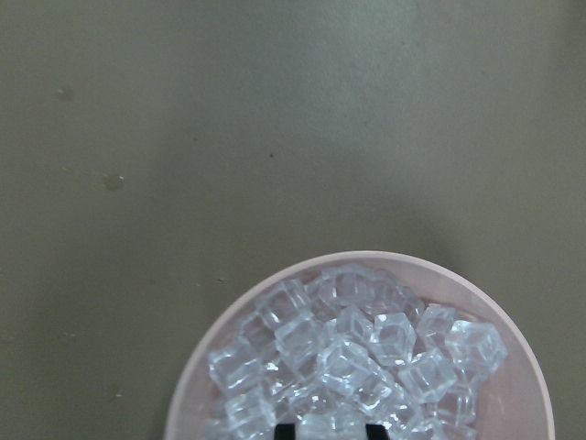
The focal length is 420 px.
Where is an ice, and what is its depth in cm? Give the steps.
Pixel: (391, 343)
Edge pixels: (386, 365), (398, 314)
Size in pixels = sqrt((398 - 386)^2 + (365 - 314)^2) = 52 px
Actual size: about 3.1 cm
Distance from the camera = focal length * actual size / size in pixels = 420 * 3.1 / 52 = 25.0 cm
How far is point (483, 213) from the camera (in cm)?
32.1
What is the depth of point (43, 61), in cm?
29.3
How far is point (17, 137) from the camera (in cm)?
29.1
